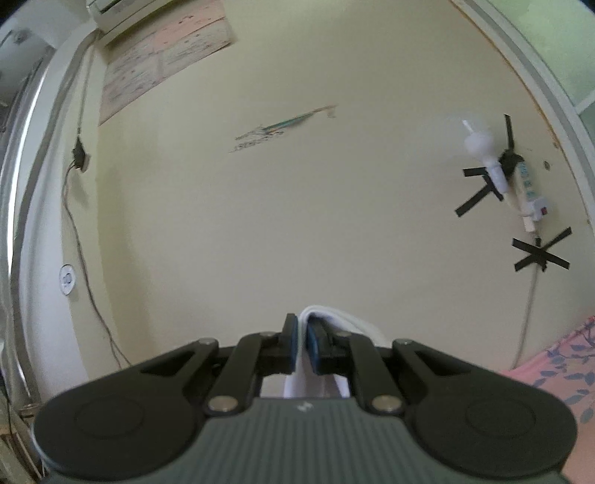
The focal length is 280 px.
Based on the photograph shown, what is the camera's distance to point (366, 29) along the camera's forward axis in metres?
0.617

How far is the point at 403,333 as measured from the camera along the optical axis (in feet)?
1.797

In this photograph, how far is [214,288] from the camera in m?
0.643

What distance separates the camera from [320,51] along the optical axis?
63.7cm

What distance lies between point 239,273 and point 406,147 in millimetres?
484

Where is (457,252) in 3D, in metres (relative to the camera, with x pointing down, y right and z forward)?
(-0.010, 0.333, 0.535)

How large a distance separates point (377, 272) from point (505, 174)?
0.377 metres

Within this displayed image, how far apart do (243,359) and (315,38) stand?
89.1cm

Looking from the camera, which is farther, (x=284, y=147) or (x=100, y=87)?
(x=100, y=87)

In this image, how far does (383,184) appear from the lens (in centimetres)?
58.1

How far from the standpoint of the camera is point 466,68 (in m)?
0.554

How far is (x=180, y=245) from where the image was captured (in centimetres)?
67.2

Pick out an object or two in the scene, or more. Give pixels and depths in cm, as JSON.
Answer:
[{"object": "cream wall", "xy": [298, 209], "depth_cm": 61.6}]

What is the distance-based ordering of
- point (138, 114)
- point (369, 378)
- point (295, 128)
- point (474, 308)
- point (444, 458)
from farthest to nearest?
1. point (138, 114)
2. point (295, 128)
3. point (474, 308)
4. point (369, 378)
5. point (444, 458)

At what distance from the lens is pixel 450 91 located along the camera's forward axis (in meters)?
0.560

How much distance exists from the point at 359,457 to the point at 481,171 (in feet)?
2.206

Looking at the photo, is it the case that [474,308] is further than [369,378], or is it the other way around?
[474,308]

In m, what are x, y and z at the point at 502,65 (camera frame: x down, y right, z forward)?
(-0.590, 0.611, 0.530)
